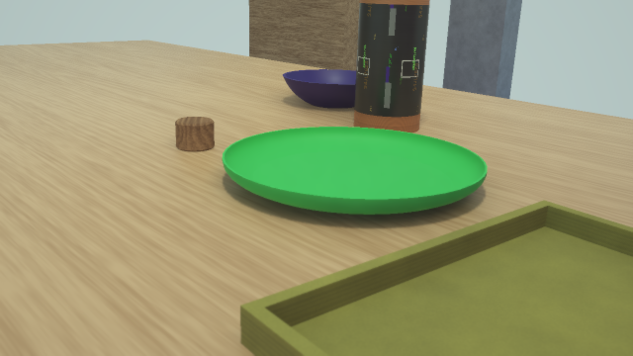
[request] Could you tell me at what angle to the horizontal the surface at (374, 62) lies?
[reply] about 90°
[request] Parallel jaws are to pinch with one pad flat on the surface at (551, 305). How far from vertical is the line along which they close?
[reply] about 0°
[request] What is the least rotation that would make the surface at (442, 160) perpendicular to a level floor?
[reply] about 64°
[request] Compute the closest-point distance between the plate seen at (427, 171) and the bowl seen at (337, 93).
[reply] about 130mm
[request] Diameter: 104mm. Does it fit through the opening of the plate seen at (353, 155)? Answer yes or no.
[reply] yes
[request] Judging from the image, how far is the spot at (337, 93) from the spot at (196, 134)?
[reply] about 190mm
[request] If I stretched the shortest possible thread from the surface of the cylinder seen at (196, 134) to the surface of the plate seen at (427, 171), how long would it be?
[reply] about 39mm
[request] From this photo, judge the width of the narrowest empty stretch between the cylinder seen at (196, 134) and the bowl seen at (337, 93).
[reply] about 154mm
